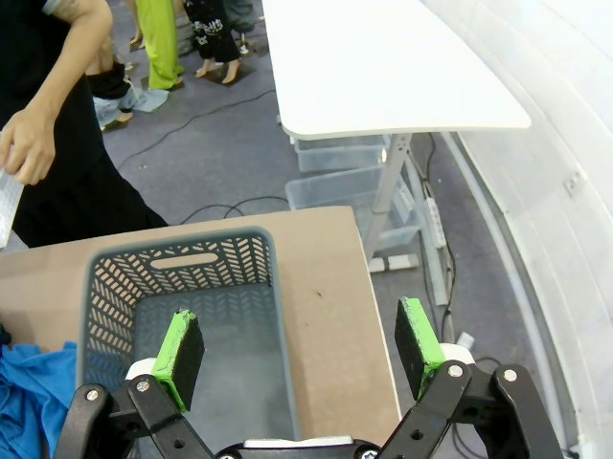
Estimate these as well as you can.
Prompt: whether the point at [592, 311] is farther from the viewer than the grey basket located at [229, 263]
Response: Yes

